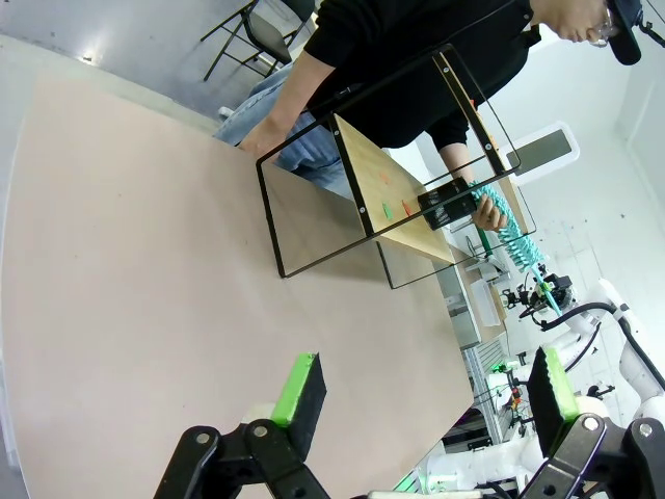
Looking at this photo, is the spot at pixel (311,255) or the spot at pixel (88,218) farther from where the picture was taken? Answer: The spot at pixel (311,255) lies farther out.
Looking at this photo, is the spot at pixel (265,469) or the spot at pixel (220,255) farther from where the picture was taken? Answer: The spot at pixel (220,255) lies farther out.
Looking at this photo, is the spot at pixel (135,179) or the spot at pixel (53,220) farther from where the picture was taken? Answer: The spot at pixel (135,179) lies farther out.
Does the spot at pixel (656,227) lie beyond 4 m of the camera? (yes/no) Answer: no
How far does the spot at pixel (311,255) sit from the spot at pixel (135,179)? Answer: 0.339 m
